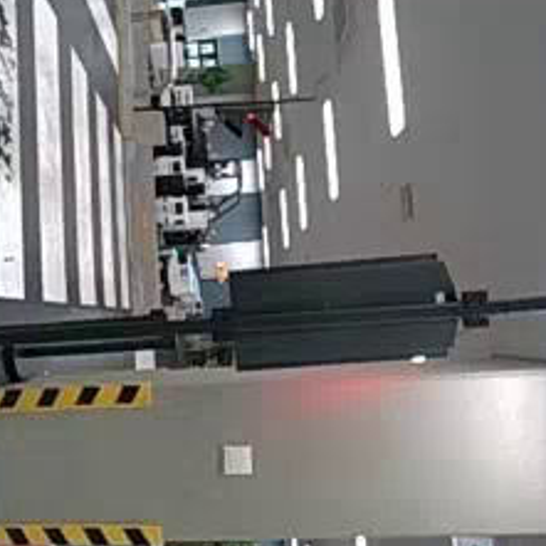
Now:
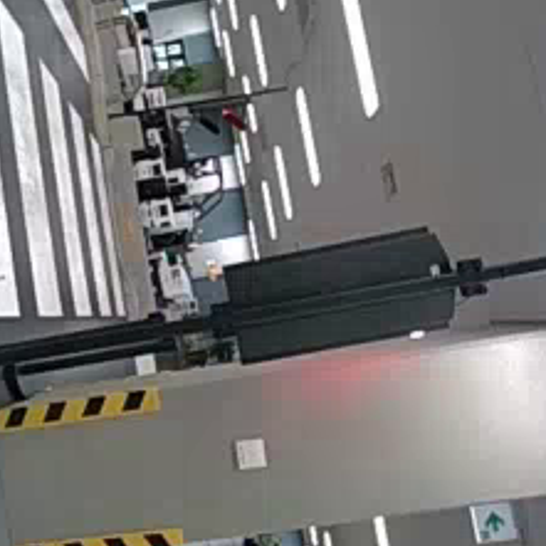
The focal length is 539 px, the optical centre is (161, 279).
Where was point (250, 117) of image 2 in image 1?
[276, 124]
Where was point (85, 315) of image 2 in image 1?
[89, 303]
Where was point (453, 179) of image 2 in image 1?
[471, 207]
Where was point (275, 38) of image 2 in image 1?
[308, 47]
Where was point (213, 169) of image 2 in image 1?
[233, 172]
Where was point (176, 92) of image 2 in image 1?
[205, 91]
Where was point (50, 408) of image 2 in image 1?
[44, 394]
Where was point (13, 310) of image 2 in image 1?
[18, 291]
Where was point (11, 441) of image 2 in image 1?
[2, 422]
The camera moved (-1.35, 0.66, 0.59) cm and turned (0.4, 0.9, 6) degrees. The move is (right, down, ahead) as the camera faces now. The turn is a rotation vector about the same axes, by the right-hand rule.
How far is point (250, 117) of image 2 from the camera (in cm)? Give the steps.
Same point in image 1: (276, 124)
Lens distortion: small
With the camera's turn undone = (276, 124) rotated by (-0.4, -0.9, -6) degrees = (250, 118)
Parallax in y = 118 - 117 = 1 px, too small to triangulate
Estimated depth ~ 774.4 cm
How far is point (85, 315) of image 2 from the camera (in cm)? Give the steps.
Same point in image 1: (89, 303)
Lens distortion: small
With the camera's turn undone = (89, 303) rotated by (-0.4, -0.9, -6) degrees = (83, 315)
Parallax in x = 83 - 85 = -2 px, too small to triangulate
Estimated depth ~ 475.3 cm
